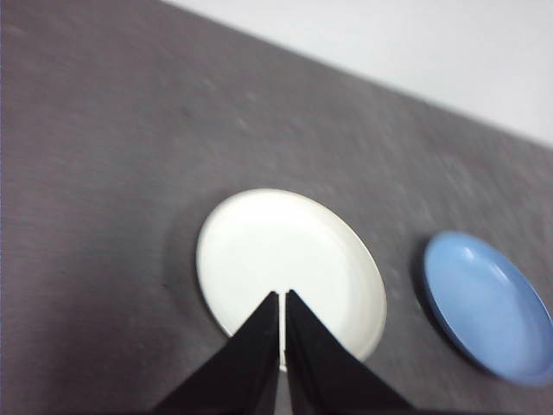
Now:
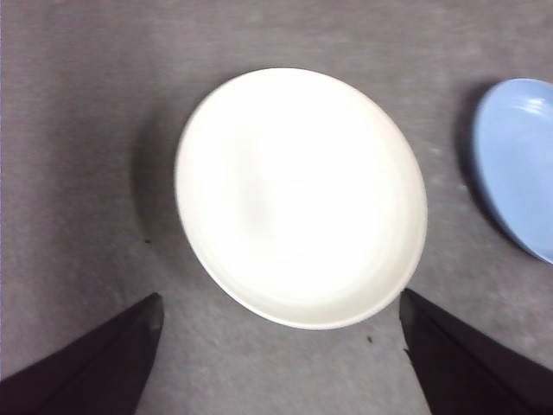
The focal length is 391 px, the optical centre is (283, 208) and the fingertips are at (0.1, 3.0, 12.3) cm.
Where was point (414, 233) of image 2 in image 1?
[376, 310]
